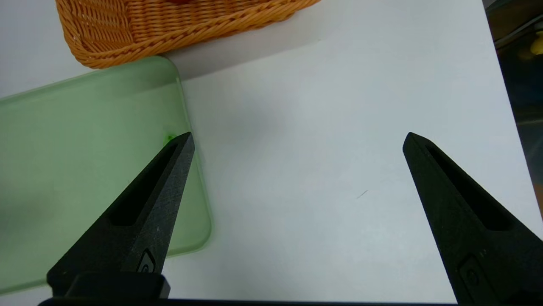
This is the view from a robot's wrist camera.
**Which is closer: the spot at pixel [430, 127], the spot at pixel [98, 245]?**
the spot at pixel [98, 245]

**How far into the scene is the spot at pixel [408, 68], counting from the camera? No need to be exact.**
around 354 mm

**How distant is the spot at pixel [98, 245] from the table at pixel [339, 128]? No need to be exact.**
around 325 mm

